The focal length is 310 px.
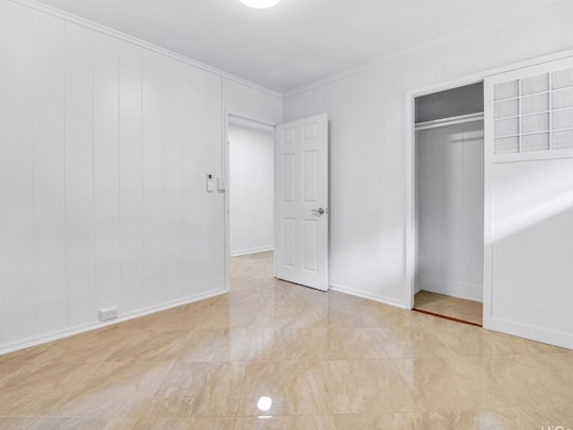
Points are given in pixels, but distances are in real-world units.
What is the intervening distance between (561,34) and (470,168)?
1358mm

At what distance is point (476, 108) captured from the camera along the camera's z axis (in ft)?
11.0

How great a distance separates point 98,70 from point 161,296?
6.86 ft

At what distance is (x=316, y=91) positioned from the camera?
386cm

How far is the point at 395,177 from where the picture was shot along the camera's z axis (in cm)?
316

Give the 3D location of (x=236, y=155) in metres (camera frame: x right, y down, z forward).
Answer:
(-1.00, -1.19, 6.20)

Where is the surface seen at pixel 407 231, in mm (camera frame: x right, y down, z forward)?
(1195, 164, 3059)

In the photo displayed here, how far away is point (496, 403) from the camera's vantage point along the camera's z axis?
164 centimetres

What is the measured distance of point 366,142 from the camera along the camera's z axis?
3391 millimetres

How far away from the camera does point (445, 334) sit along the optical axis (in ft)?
8.14

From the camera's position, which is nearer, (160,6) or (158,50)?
(160,6)

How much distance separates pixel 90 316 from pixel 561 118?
3952 mm

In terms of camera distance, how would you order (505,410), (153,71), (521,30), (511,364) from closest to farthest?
(505,410)
(511,364)
(521,30)
(153,71)

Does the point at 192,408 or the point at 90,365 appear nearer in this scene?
the point at 192,408

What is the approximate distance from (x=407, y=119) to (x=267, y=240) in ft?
14.4

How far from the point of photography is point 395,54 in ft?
10.1

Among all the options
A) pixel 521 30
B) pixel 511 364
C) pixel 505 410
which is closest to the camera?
pixel 505 410

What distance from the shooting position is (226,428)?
1.48 meters

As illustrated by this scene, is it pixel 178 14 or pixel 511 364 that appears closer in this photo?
pixel 511 364

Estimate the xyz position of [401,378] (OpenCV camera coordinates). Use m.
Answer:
(0.69, 0.98, 1.88)

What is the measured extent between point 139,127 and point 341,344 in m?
2.54

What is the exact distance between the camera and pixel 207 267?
3449 millimetres

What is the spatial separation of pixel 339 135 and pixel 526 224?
6.69ft
